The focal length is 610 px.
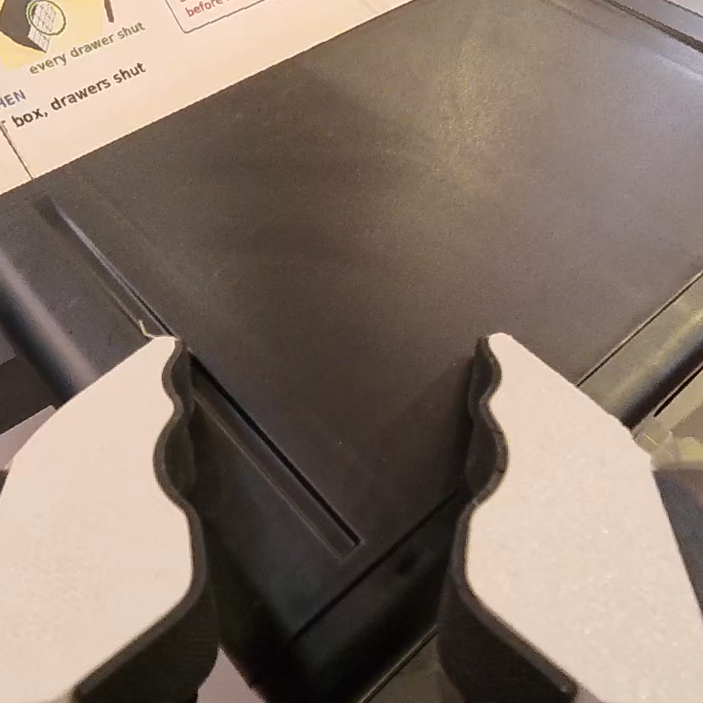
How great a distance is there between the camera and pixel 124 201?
171 mm

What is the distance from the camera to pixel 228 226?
0.548ft

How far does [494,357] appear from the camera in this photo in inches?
4.60

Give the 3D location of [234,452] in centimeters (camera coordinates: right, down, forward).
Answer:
(-2.6, 2.2, 12.9)

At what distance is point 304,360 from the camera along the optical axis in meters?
0.142

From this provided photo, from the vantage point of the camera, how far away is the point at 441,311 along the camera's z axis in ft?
0.503

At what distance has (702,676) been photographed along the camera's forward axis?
0.062 meters

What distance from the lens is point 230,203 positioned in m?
0.172

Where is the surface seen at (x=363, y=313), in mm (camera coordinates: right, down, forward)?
(2, -9, 151)

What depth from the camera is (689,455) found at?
37.5 centimetres

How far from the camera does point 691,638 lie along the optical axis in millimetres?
66
